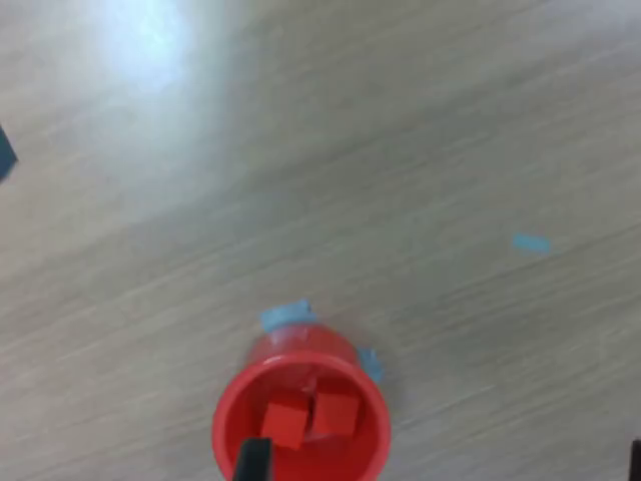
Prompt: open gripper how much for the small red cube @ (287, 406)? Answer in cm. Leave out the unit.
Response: 2.6

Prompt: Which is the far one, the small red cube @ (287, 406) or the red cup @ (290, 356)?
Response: small red cube

